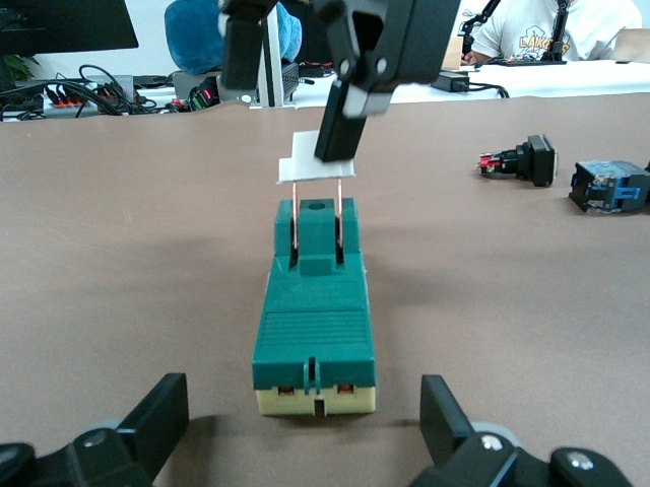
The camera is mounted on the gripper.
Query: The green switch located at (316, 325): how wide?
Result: 4.3 centimetres
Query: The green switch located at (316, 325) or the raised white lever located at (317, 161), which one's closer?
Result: the green switch
